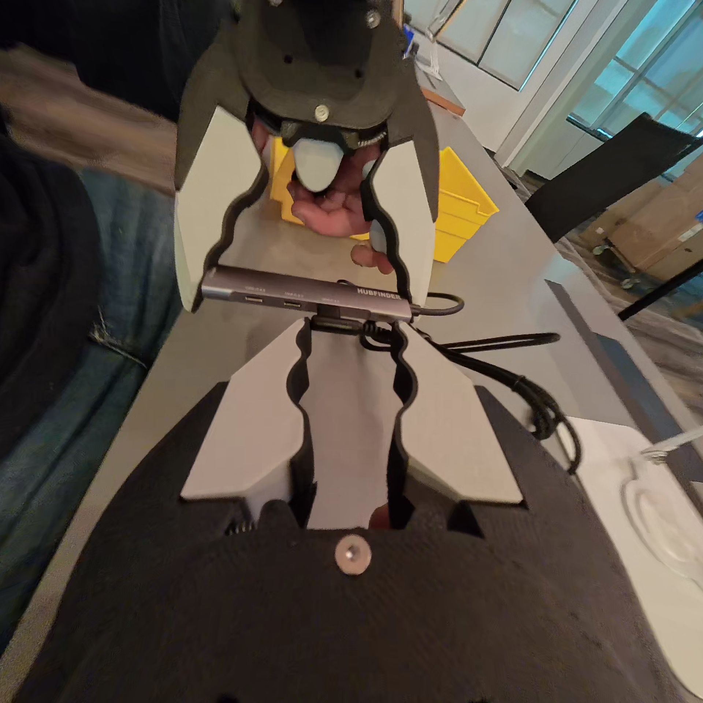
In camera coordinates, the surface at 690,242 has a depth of 272 cm.
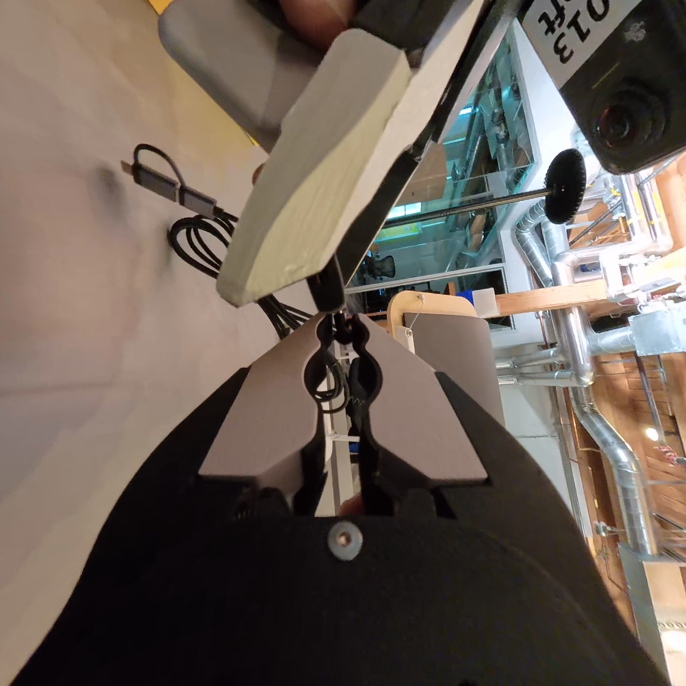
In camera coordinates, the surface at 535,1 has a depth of 11 cm.
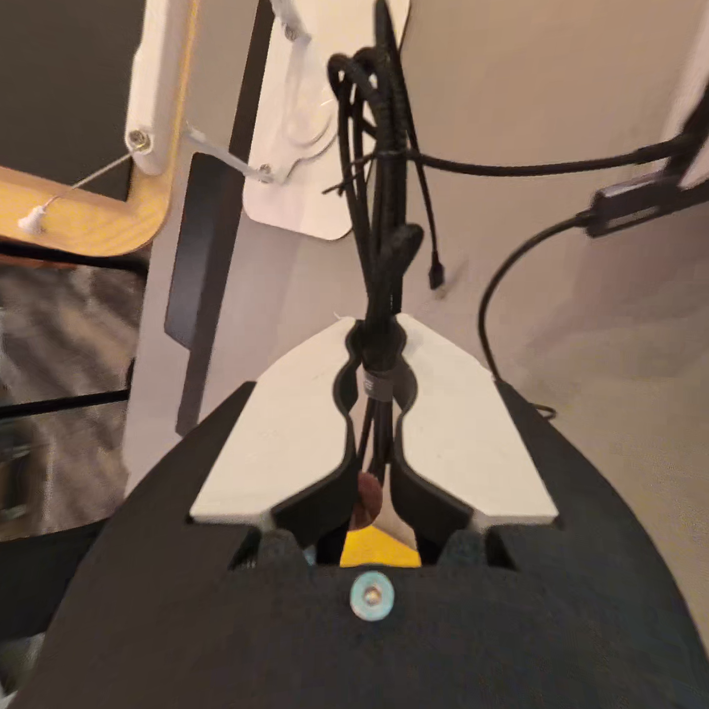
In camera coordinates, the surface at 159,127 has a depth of 22 cm.
